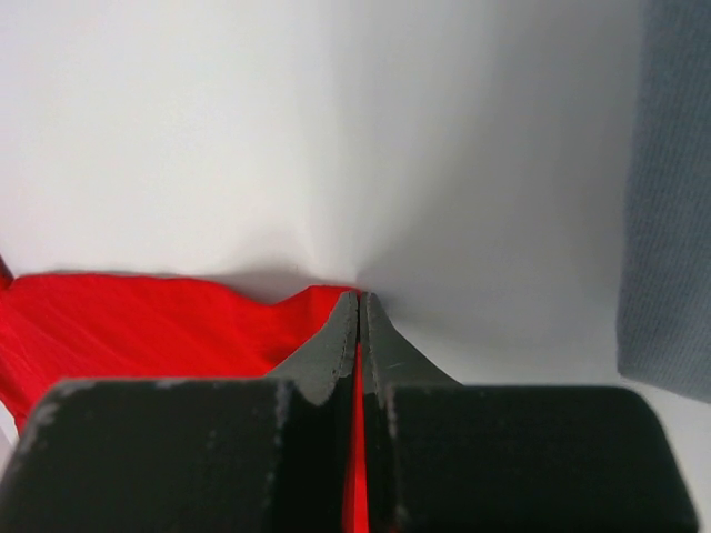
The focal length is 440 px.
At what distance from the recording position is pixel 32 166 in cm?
27.4

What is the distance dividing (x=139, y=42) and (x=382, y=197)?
0.127 metres

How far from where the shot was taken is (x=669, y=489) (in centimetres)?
3.5

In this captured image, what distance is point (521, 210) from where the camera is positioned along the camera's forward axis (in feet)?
0.392

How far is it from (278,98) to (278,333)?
10.7 cm

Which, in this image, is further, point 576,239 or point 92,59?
point 92,59

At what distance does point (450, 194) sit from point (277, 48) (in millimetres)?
76

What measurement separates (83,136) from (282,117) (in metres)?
0.144

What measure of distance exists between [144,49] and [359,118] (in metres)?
0.107

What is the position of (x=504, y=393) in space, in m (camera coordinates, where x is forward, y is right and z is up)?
(0.039, 0.013, -0.011)

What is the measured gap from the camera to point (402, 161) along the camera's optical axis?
134mm

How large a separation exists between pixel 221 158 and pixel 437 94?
96 mm

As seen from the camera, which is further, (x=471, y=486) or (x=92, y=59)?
(x=92, y=59)

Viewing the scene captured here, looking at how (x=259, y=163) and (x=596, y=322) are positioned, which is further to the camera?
(x=259, y=163)

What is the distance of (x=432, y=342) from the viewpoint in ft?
0.496

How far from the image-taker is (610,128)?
100mm

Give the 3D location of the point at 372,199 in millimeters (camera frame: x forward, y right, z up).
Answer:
(144, 4, 23)

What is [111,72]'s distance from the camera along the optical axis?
0.196 meters

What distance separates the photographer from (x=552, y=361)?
13.1cm

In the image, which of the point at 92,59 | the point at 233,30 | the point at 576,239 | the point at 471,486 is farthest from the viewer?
the point at 92,59

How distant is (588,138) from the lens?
10.4 cm

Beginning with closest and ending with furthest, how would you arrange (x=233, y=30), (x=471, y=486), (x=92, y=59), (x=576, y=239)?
1. (x=471, y=486)
2. (x=576, y=239)
3. (x=233, y=30)
4. (x=92, y=59)

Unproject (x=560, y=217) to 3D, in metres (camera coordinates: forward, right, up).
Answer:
(0.114, 0.053, 0.013)
